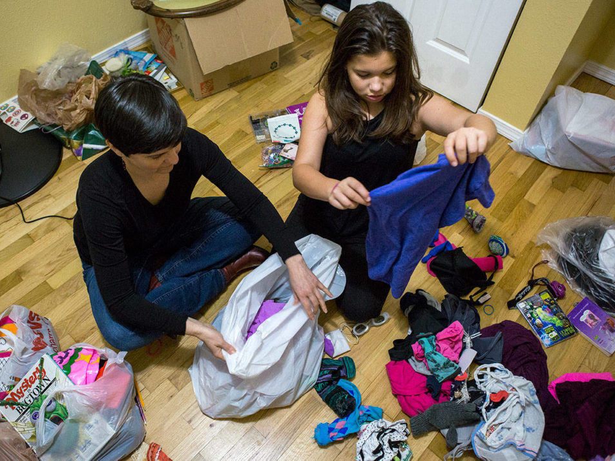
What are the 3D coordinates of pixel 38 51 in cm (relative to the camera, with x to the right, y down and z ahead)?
(-123, -82, 207)

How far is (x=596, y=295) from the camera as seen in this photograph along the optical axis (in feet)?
5.20

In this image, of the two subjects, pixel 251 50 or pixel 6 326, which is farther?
pixel 251 50

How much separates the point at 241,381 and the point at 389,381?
47 centimetres

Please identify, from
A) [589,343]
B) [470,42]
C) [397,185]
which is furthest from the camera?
[470,42]

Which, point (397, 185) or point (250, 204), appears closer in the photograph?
point (397, 185)

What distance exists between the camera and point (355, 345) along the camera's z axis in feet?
4.92

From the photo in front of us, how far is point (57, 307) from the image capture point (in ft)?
5.11

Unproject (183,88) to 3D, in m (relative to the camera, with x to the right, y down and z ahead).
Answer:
(-0.61, -0.70, 2.25)

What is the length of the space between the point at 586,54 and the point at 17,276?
8.29 ft

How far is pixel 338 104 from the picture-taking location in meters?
1.18

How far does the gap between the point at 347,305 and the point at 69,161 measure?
1369mm

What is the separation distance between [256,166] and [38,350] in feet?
3.43

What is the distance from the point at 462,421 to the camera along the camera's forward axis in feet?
4.24

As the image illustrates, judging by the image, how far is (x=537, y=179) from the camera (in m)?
1.92

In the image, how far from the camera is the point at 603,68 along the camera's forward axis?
7.27 ft

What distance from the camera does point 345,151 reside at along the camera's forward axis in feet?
4.10

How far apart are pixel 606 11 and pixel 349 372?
5.60 feet

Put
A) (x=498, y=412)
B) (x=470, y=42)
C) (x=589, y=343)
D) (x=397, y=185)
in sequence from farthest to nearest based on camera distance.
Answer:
(x=470, y=42) → (x=589, y=343) → (x=498, y=412) → (x=397, y=185)

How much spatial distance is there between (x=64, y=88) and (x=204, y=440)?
1.61 m

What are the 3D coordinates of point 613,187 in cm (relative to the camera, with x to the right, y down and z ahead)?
(124, -17, 189)

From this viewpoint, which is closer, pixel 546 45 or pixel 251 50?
pixel 546 45

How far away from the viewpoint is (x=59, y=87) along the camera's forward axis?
1990 mm
